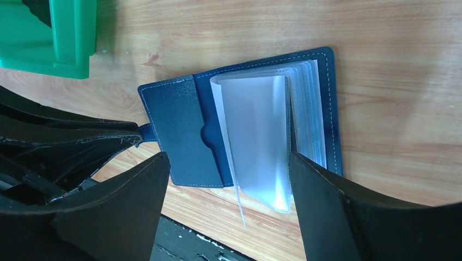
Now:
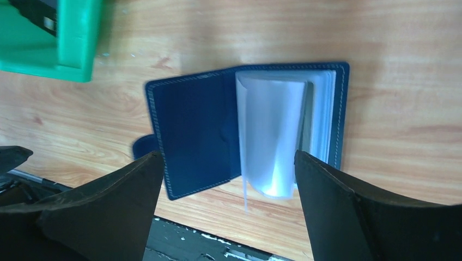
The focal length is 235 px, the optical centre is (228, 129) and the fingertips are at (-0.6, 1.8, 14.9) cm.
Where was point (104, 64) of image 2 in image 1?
[103, 61]
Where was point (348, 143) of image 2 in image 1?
[348, 157]
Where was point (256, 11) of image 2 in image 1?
[239, 5]
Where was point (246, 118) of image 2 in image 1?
[226, 121]
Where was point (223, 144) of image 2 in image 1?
[209, 150]
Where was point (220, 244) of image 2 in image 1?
[214, 247]
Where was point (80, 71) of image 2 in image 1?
[76, 68]
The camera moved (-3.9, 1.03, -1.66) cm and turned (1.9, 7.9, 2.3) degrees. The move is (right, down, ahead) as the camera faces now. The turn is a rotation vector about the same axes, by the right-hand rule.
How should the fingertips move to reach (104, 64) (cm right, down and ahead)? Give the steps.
Match in image 1: (103, 61)
Lens distortion: small
With the camera's turn undone = (103, 61) rotated by (-1.9, -7.9, -2.3) degrees = (56, 70)
Disparity in x = 56 - 104 = -48 px
Pixels from centre = 56 - 228 = -172 px
Depth = (focal length * move right - pixels from centre * move ahead) / disparity = (235 * (-3.9) - (-172) * (-1.66)) / (-48) = (-916.5 - 285.52) / (-48) = -1202.02 / (-48) = 25.0 cm
Right of the camera ~ -13.4 cm
Down from the camera ~ -7.0 cm
From the fingertips = (right, down, depth) - fingertips = (-13.4, -7.0, 25.0) - (-0.6, 1.8, 14.9) = (-12.8, -8.8, 10.1) cm
Between the fingers? no
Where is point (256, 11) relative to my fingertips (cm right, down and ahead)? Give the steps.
Match in image 1: (239, 5)
Lens distortion: small
With the camera's turn undone = (239, 5) rotated by (-1.9, -7.9, -2.3) degrees = (202, 15)
Disparity in x = 202 - 256 = -54 px
Pixels from centre = 202 - 228 = -26 px
Depth = (focal length * move right - pixels from centre * move ahead) / disparity = (235 * (-3.9) - (-26) * (-1.66)) / (-54) = (-916.5 - 43.16) / (-54) = -959.66 / (-54) = 17.8 cm
Right of the camera ~ 2.2 cm
Down from the camera ~ -9.1 cm
From the fingertips = (right, down, depth) - fingertips = (2.2, -9.1, 17.8) - (-0.6, 1.8, 14.9) = (2.8, -10.9, 2.9) cm
Between the fingers? no
